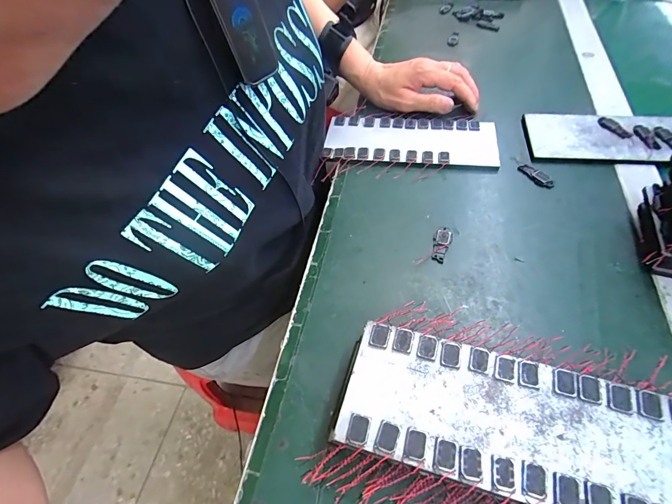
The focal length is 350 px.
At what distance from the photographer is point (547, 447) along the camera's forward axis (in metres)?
0.193

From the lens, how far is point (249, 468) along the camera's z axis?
241mm

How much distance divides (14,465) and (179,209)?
244 millimetres

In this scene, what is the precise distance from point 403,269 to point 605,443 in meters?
0.183

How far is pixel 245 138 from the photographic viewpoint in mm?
246

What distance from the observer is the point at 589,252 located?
308 millimetres

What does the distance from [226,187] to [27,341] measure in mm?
145

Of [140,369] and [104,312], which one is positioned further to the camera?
[140,369]

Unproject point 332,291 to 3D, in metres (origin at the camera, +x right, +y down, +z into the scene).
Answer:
(-0.002, 0.036, 0.316)

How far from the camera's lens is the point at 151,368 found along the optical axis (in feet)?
3.417

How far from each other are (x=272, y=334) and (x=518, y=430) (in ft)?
1.000

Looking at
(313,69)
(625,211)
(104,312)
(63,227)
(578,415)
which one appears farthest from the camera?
(625,211)

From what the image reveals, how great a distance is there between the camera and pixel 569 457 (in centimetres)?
18.9

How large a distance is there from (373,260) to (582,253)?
189 mm

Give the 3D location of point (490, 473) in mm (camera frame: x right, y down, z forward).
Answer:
(85, 122, 187)

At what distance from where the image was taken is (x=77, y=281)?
198mm

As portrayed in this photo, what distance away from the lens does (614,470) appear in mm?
184

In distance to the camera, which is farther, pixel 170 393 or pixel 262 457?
pixel 170 393

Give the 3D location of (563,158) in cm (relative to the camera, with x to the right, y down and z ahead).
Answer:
(24.4, -10.0, 36.9)

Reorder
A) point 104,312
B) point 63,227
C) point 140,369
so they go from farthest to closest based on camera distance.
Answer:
point 140,369 > point 104,312 > point 63,227

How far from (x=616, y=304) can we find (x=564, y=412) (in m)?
0.130

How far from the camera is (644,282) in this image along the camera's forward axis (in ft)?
0.942

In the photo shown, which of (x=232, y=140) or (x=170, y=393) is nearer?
(x=232, y=140)
